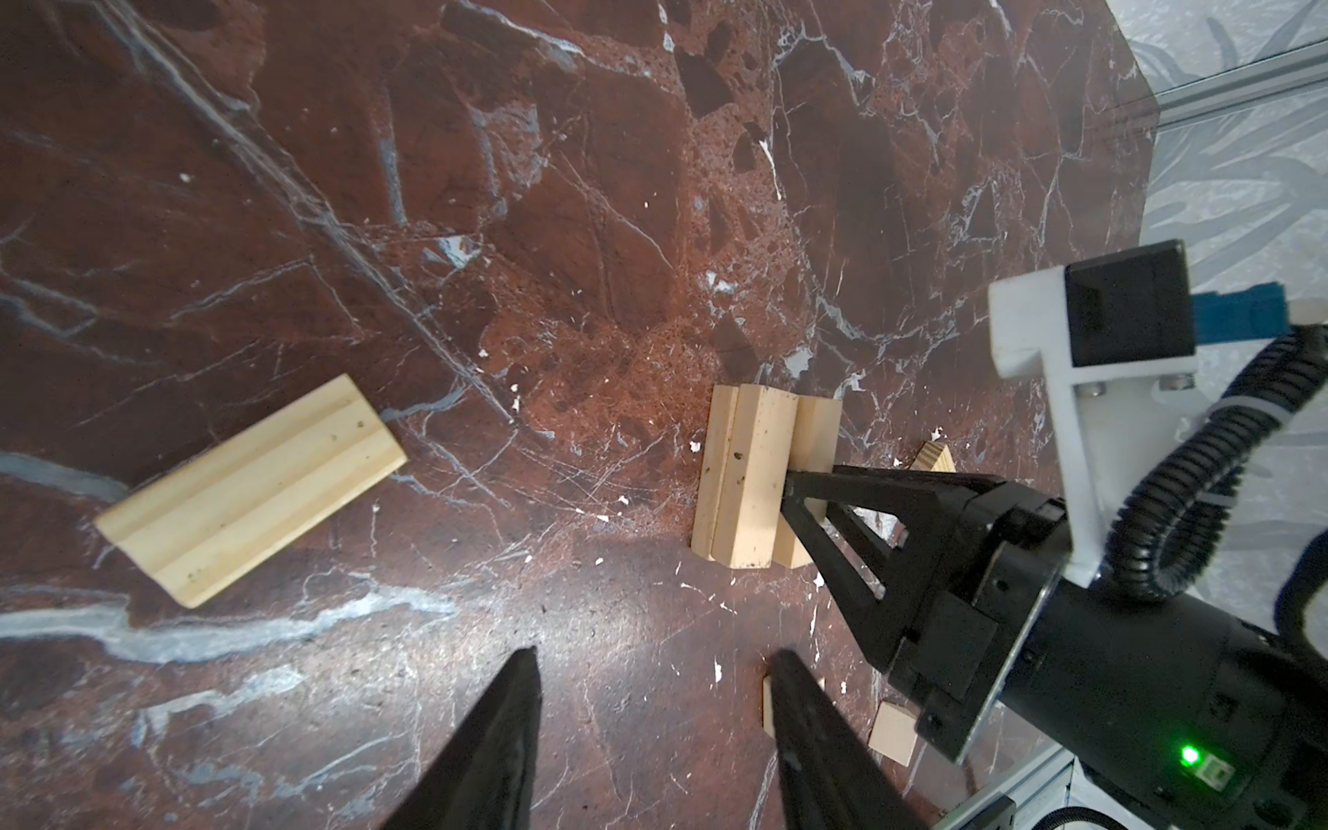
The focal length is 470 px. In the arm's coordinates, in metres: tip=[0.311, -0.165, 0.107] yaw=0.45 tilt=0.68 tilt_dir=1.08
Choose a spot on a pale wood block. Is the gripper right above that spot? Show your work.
Pale wood block: at (726, 393)
Where the gripper would land: (511, 538)
Offset right in the image ≈ 0.096 m
Offset up in the image ≈ 0.049 m
Image right, in the arm's axes = (cos(yaw), sin(yaw)) = (cos(0.45), sin(0.45)) = (0.900, 0.435)
Image up, in the arm's axes = (-sin(yaw), cos(yaw)) = (-0.435, 0.900)
Move = offset right * image right + offset up * image up = 0.096 * (0.900, 0.435) + 0.049 * (-0.435, 0.900) = (0.065, 0.086) m
New position = tip + move = (0.311, -0.165) + (0.065, 0.086) = (0.376, -0.079) m
Distance to move = sqrt(0.065^2 + 0.086^2) = 0.108 m
Lined up (within 0.02 m)? 0.108 >= 0.02, so no
